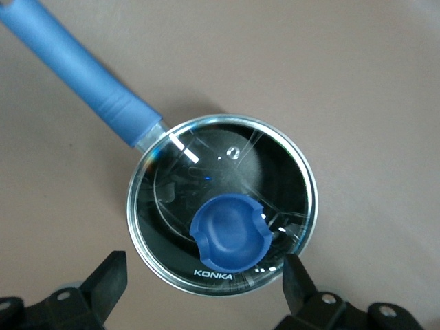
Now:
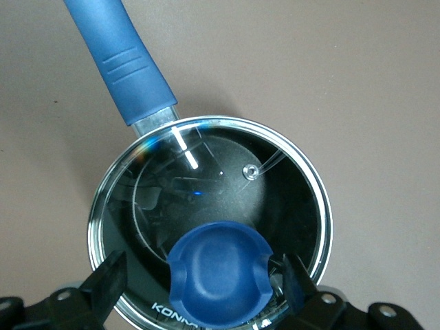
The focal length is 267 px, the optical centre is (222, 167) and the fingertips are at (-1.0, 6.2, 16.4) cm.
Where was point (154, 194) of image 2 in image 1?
[170, 188]
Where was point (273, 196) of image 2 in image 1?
[268, 162]
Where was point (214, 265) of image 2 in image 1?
[225, 228]
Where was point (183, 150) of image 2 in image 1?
[181, 150]
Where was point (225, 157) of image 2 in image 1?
[217, 144]
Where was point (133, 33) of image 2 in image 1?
[113, 80]
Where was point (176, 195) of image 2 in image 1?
[188, 184]
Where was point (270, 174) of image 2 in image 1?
[259, 146]
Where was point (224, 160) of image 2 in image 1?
[217, 147]
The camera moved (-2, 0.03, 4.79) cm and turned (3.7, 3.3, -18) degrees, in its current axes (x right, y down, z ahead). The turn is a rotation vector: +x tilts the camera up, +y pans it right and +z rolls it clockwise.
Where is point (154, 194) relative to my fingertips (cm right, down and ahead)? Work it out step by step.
In image 1: (170, 188)
Lens distortion: small
Without the rotation = (170, 188) rotated by (-3.7, -3.3, 18) degrees = (147, 186)
Shift in y = 186 - 194 = -8 px, too small to triangulate
Depth by eye ≈ 20.7 cm
Right of the camera = (x - centre x) * depth / focal length = (154 - 222) * 20.7 / 267 = -5.3 cm
Down from the camera = (y - centre y) * depth / focal length = (194 - 167) * 20.7 / 267 = 2.1 cm
From the fingertips = (right, down, depth) - fingertips = (-5.3, 2.1, 20.7) - (-1.0, 6.2, 16.4) = (-4.3, -4.1, 4.3) cm
Between the fingers? no
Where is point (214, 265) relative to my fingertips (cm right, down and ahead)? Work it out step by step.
In image 1: (225, 228)
Lens distortion: small
Without the rotation = (225, 228) rotated by (-3.7, -3.3, 18) degrees = (188, 242)
Shift in x = 188 - 214 = -26 px
Pixels from centre = 188 - 222 = -34 px
Depth = (focal length * move right - pixels from centre * move ahead) / shift = (267 * (-2) - (-34) * 4.79) / (-26) = (-534 - (-162.86)) / (-26) = -371.14 / (-26) = 14.3 cm
Right of the camera = (x - centre x) * depth / focal length = (214 - 222) * 14.3 / 267 = -0.4 cm
Down from the camera = (y - centre y) * depth / focal length = (265 - 167) * 14.3 / 267 = 5.2 cm
From the fingertips = (right, down, depth) - fingertips = (-0.4, 5.2, 14.3) - (-1.0, 6.2, 16.4) = (0.6, -1.0, -2.1) cm
Between the fingers? maybe
